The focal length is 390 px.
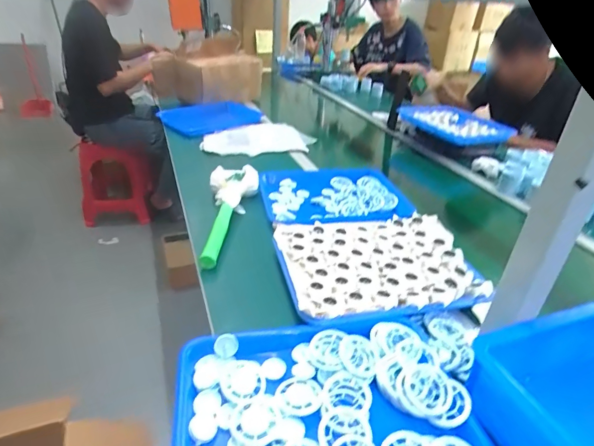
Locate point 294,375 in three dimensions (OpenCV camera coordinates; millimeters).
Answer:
(-4, 197, 501)

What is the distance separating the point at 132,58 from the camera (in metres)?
2.29

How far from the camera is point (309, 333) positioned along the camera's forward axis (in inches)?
21.57

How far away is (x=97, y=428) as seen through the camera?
77.7 centimetres

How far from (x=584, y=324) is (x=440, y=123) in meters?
0.97

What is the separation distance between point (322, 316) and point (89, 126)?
81.26 inches

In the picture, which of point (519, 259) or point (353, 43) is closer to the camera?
point (519, 259)

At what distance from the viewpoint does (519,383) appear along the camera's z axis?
1.448 ft

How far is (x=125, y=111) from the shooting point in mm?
2101

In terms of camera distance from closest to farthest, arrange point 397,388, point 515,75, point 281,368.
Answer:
point 397,388
point 281,368
point 515,75

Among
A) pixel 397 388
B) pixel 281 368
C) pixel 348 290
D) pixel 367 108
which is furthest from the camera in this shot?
pixel 367 108

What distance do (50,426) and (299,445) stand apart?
2.027ft

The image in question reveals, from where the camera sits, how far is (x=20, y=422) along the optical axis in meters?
0.79

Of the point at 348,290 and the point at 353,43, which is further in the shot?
the point at 353,43

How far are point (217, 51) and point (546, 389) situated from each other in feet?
5.56

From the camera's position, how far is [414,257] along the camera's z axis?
27.91 inches

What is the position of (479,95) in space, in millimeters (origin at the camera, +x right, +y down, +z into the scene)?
(839, -586, 1791)

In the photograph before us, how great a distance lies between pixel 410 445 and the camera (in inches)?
16.95

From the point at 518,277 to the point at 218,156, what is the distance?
3.049ft

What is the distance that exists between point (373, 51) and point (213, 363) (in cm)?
251.1

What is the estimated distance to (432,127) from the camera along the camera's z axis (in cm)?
131.3

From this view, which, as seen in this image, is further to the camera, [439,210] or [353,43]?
[353,43]

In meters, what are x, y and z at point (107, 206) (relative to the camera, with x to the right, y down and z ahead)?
(-1.064, -0.094, 2.188)
